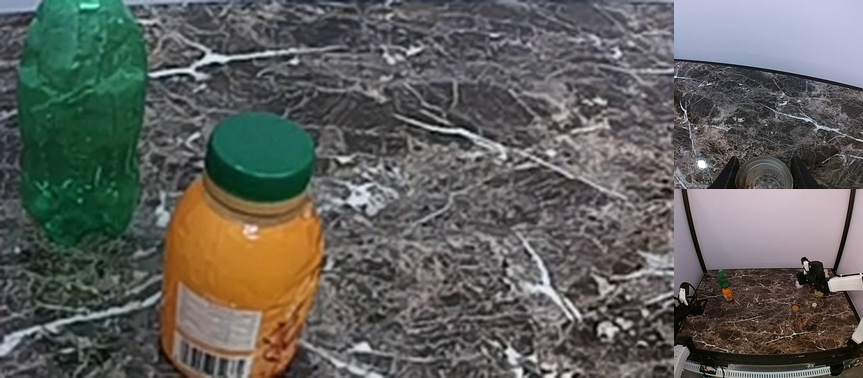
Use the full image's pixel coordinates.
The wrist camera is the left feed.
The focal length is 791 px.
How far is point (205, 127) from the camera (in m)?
0.490
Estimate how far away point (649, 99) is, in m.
0.605
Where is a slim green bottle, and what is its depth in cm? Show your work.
Location: (84, 95)
Opposite edges: (19, 83), (148, 83)
Apparent span = 148 − 19 = 129 px
Actual span ≈ 5.8 cm
Depth = focal length × actual span / apparent span = 791 × 5.8 / 129 = 35.6 cm
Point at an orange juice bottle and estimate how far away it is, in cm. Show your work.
Location: (245, 266)
Opposite edges: (167, 234), (321, 270)
Apparent span = √((321 − 167)² + (270 − 234)²) = 158 px
Actual span ≈ 6.3 cm
Depth = focal length × actual span / apparent span = 791 × 6.3 / 158 = 31.5 cm
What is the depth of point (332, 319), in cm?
38.1
